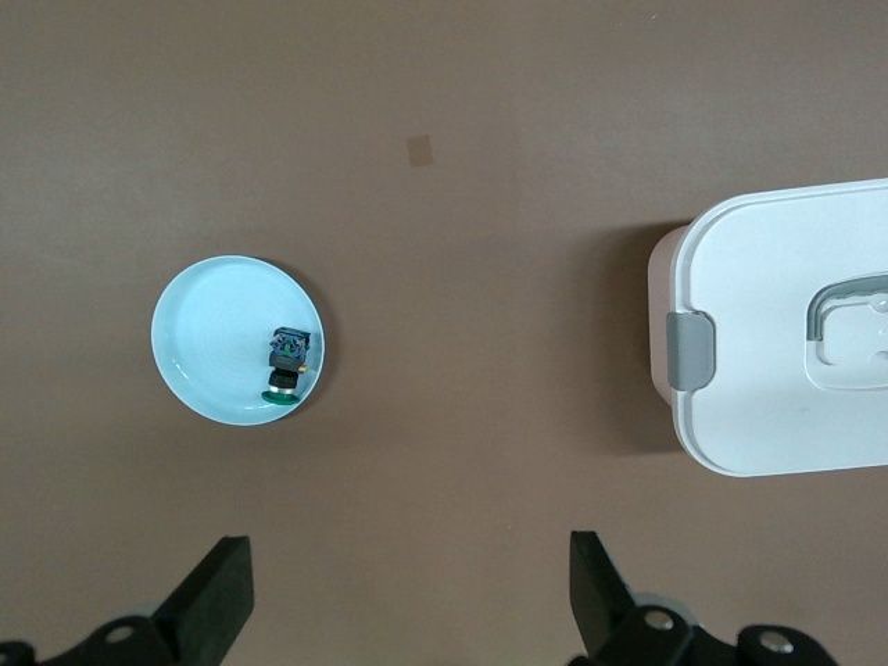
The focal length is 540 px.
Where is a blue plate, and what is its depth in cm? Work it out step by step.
Pixel: (219, 311)
Edge pixels: (151, 340), (322, 340)
Apparent size = 322 - 151 = 171 px
True size ≈ 18.2 cm
Distance from the camera = focal length × true size / apparent size = 540 × 18.2 / 171 = 57.5 cm
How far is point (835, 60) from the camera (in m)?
0.530
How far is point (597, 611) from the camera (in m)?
0.119
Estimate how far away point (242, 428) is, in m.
0.608
